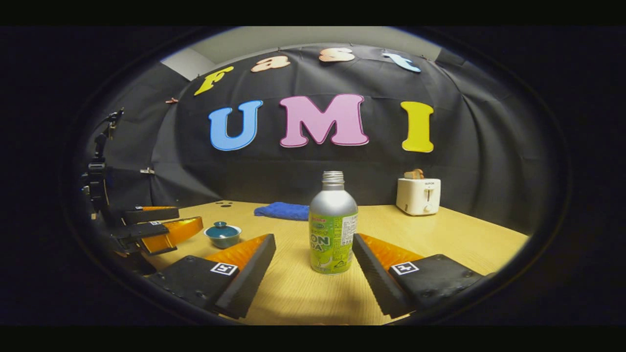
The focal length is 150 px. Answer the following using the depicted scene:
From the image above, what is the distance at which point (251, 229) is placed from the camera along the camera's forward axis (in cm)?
37.3

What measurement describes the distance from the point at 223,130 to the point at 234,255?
69.6 centimetres

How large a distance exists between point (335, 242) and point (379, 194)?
51.2 cm

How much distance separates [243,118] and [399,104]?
2.355 ft

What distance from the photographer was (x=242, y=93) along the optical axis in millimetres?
504

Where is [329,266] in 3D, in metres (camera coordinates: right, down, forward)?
(0.024, 0.129, 0.186)

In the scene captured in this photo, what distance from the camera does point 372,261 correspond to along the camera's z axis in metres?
0.09

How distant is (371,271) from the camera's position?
0.273 feet

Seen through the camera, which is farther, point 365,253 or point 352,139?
point 352,139

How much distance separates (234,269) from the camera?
6.7 cm

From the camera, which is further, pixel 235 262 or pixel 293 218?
pixel 293 218

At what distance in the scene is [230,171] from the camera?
2.091ft

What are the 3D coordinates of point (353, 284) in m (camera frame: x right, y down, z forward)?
(0.058, 0.158, 0.160)

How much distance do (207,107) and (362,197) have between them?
100.3cm

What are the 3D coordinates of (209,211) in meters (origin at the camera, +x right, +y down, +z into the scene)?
(-0.443, 0.116, 0.502)

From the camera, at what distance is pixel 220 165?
625mm

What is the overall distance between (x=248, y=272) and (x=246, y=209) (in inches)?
21.87

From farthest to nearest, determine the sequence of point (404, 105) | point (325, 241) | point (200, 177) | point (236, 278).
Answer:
point (200, 177)
point (404, 105)
point (325, 241)
point (236, 278)

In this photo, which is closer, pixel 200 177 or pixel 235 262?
pixel 235 262

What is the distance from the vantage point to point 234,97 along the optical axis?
510 millimetres

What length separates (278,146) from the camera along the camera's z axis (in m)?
0.59

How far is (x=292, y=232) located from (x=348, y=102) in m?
0.59

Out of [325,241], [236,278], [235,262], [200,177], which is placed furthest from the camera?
[200,177]
